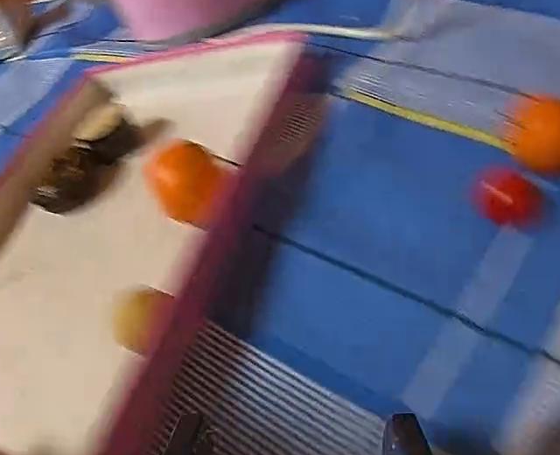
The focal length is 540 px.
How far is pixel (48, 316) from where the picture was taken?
262 millimeters
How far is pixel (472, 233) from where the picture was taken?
231 millimeters
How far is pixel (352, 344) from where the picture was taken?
208 millimeters
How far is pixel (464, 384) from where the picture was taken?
184 millimeters
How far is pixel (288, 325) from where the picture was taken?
221 millimeters
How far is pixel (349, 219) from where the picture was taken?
254 millimeters
